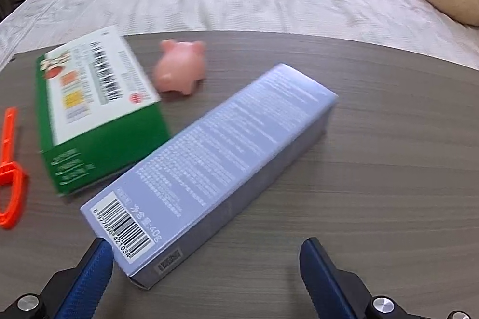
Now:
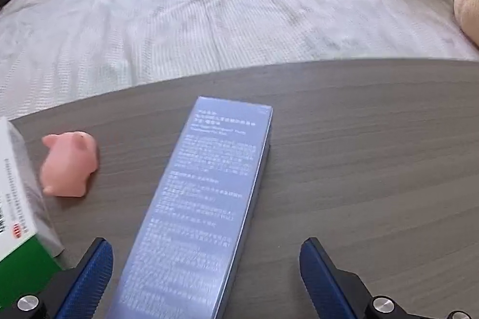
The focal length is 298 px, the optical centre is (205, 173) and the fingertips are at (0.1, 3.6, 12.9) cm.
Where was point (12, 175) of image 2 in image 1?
[129, 62]
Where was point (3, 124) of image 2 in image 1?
[113, 30]
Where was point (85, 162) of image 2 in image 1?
[200, 67]
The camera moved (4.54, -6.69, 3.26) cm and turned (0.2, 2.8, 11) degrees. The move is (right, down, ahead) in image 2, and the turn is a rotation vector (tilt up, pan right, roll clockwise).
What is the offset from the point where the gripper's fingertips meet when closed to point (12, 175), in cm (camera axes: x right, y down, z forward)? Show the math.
Same point in image 1: (129, 62)
Lens distortion: too large to triangulate
Depth ≈ 16.0 cm
Right of the camera ≈ -12.3 cm
Down from the camera ≈ 0.2 cm
From the fingertips = (right, down, depth) − fingertips = (-12.3, 0.2, 16.0) − (0.1, 3.6, 12.9) = (-12.4, -3.4, 3.1) cm
Would the fingertips close on that exact spot? no
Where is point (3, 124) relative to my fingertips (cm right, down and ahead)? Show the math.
Same point in image 1: (113, 30)
Lens distortion: too large to triangulate
Depth ≈ 19.0 cm
Right of the camera ≈ -15.7 cm
Down from the camera ≈ -3.8 cm
From the fingertips = (right, down, depth) − fingertips = (-15.7, -3.8, 19.0) − (0.1, 3.6, 12.9) = (-15.8, -7.4, 6.1) cm
Would the fingertips close on that exact spot? no
